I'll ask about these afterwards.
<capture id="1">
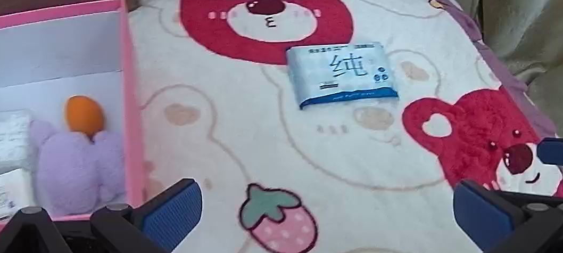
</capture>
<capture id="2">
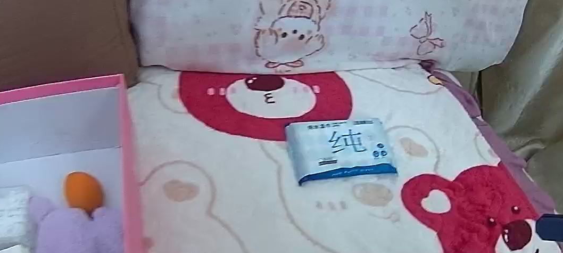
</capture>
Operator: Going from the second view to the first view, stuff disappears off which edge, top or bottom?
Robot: top
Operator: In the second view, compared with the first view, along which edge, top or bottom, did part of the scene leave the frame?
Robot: bottom
